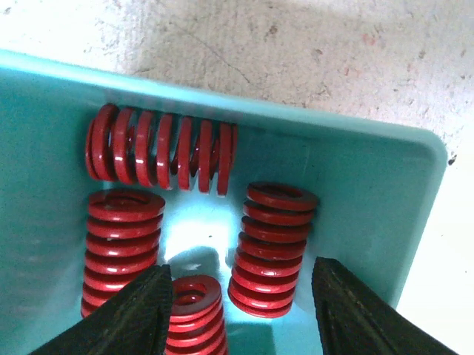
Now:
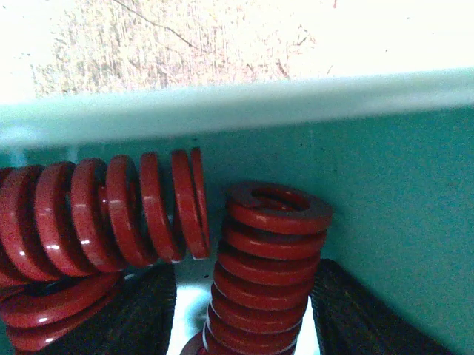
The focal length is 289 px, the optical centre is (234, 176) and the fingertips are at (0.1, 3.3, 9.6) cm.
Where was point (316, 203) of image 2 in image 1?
[307, 194]
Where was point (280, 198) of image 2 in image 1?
[282, 190]
